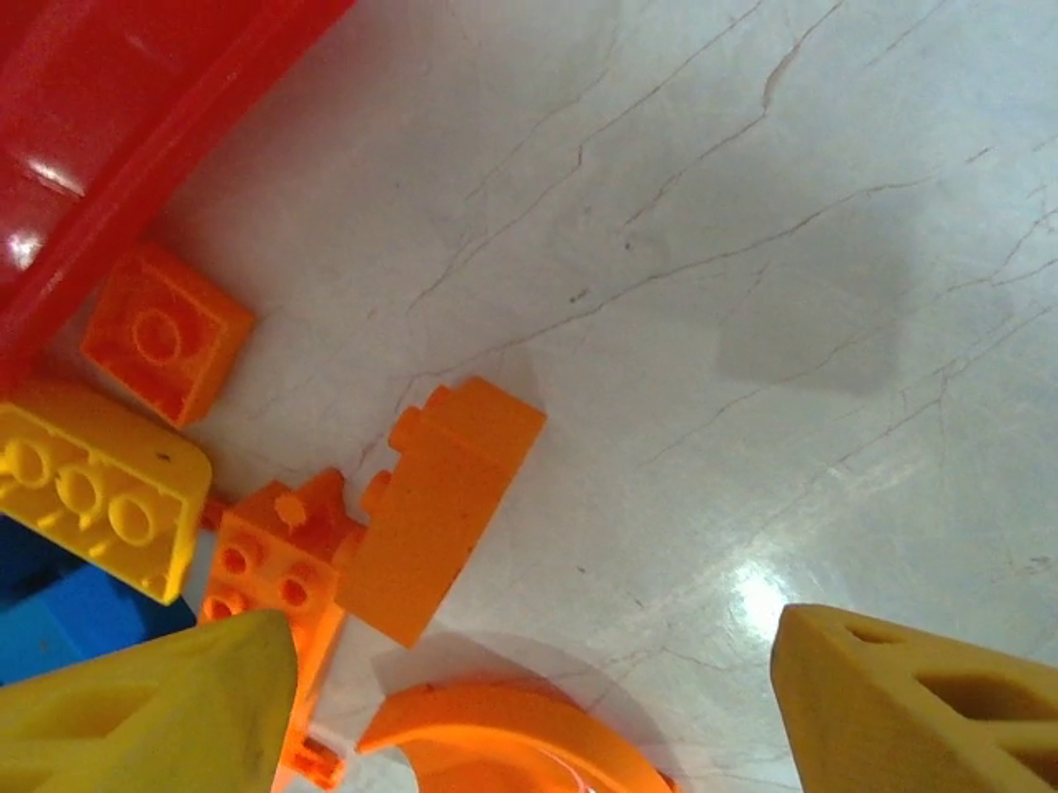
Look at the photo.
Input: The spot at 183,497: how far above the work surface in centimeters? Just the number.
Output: 2.3
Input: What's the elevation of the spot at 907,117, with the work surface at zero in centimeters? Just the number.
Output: 0.0
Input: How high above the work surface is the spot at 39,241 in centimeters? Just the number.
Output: 3.9
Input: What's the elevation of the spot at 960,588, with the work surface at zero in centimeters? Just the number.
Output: 0.0
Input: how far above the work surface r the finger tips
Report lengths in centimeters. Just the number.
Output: 5.8
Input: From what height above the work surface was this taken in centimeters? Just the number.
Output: 13.5
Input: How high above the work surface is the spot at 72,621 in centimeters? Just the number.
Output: 1.9
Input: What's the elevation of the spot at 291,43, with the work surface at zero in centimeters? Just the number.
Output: 2.7
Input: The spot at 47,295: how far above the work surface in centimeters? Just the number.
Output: 3.6
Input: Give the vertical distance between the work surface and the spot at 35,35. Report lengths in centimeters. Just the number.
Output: 4.6
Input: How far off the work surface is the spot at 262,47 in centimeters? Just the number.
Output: 3.1
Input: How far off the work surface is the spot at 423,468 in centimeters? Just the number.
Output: 2.7
